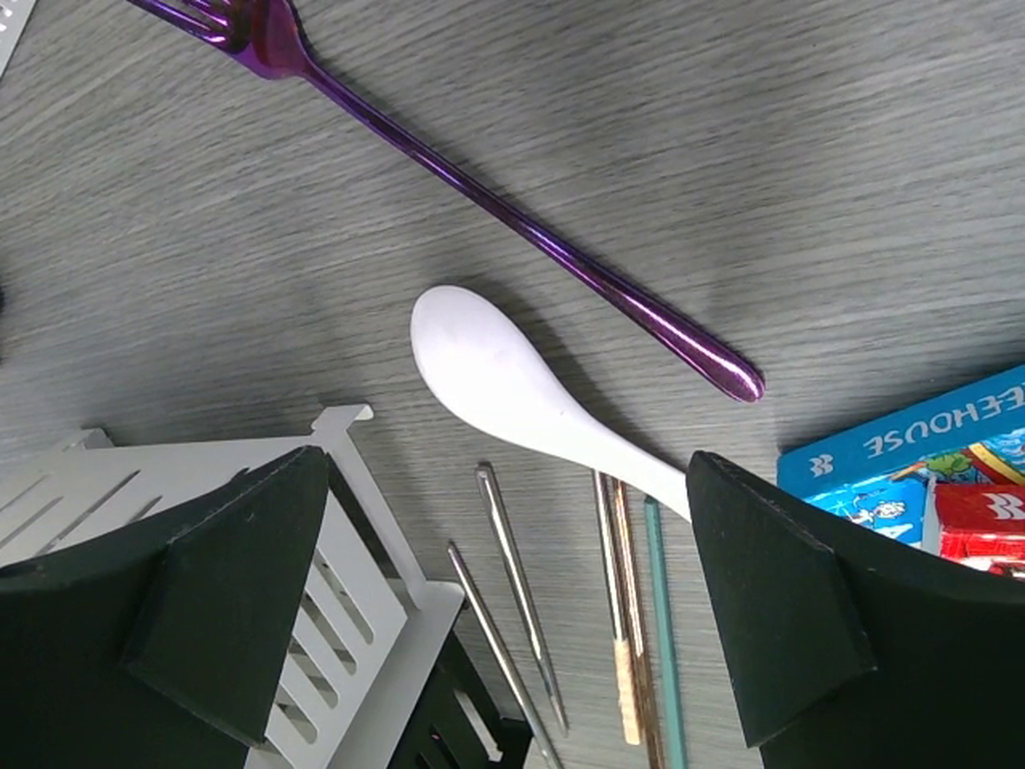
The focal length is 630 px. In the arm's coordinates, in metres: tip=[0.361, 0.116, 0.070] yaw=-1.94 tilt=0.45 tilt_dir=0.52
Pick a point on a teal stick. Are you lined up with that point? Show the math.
Teal stick: pixel (657, 545)
Spot straight below the gripper: (558, 366)
Error right in the picture ≈ 0.037 m
Error up in the picture ≈ -0.073 m
Picture right, in the arm's axes = (cos(yaw), sin(yaw)) = (cos(-1.94), sin(-1.94)) = (-0.361, -0.933)
Picture up, in the arm's axes = (-sin(yaw), cos(yaw)) = (0.933, -0.361)
Move = error right × picture right + error up × picture up = 0.037 × (-0.361, -0.933) + (-0.073) × (0.933, -0.361) = (-0.081, -0.008) m
New position = tip + move = (0.361, 0.116) + (-0.081, -0.008) = (0.280, 0.108) m
Distance to move = √((-0.081)² + (-0.008)²) = 0.081 m
Lined up (within 0.02 m)? 0.081 ≥ 0.02, so no
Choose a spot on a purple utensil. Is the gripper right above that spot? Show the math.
Purple utensil: pixel (258, 32)
Spot straight below the gripper: (558, 366)
Error right in the picture ≈ -0.087 m
Error up in the picture ≈ 0.082 m
Picture right, in the arm's axes = (cos(yaw), sin(yaw)) = (cos(-1.94), sin(-1.94)) = (-0.361, -0.933)
Picture up, in the arm's axes = (-sin(yaw), cos(yaw)) = (0.933, -0.361)
Move = error right × picture right + error up × picture up = -0.087 × (-0.361, -0.933) + 0.082 × (0.933, -0.361) = (0.108, 0.052) m
New position = tip + move = (0.361, 0.116) + (0.108, 0.052) = (0.469, 0.168) m
Distance to move = √(0.108² + 0.052²) = 0.120 m
Lined up (within 0.02 m)? 0.120 ≥ 0.02, so no
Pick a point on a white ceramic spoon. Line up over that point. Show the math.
White ceramic spoon: pixel (478, 364)
Spot straight below the gripper: (558, 366)
Error right in the picture ≈ -0.023 m
Error up in the picture ≈ -0.001 m
Picture right, in the arm's axes = (cos(yaw), sin(yaw)) = (cos(-1.94), sin(-1.94)) = (-0.361, -0.933)
Picture up, in the arm's axes = (-sin(yaw), cos(yaw)) = (0.933, -0.361)
Move = error right × picture right + error up × picture up = -0.023 × (-0.361, -0.933) + (-0.001) × (0.933, -0.361) = (0.007, 0.022) m
New position = tip + move = (0.361, 0.116) + (0.007, 0.022) = (0.368, 0.138) m
Distance to move = √(0.007² + 0.022²) = 0.023 m
Lined up to begin with (within 0.02 m)? 0.023 ≥ 0.02, so no
